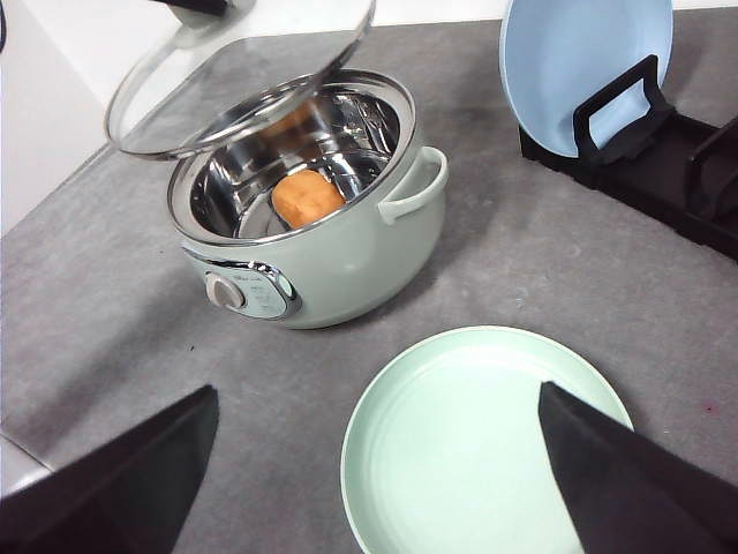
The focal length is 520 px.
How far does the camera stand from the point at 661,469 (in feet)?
0.282

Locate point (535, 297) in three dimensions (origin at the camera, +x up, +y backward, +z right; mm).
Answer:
(-19, -450, 135)

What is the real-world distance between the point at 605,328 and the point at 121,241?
59.6cm

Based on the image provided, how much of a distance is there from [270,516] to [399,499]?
0.104m

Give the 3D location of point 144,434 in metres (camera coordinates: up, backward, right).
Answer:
(-0.030, -0.097, -0.044)

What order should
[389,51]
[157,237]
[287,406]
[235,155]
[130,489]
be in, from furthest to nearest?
[389,51] → [157,237] → [235,155] → [287,406] → [130,489]

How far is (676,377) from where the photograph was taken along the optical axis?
14.72 inches

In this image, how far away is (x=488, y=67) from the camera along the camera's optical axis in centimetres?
70.2

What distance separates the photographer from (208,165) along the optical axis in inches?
19.96

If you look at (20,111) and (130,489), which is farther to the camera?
(20,111)

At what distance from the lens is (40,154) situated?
1.362 metres

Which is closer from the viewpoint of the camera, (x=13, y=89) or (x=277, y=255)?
(x=277, y=255)

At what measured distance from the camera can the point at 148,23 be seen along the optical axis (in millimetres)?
1163

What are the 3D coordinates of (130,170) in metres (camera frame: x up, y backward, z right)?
(0.163, -0.812, -0.385)

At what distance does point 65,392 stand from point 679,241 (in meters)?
0.607

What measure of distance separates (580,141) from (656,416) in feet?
0.850

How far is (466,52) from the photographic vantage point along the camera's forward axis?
0.744 metres

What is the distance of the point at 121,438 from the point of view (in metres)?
0.097

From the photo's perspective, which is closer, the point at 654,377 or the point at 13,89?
the point at 654,377

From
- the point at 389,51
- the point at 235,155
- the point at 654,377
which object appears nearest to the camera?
the point at 654,377

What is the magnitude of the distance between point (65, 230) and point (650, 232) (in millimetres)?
750

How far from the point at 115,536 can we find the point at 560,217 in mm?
478

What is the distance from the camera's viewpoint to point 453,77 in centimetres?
71.2
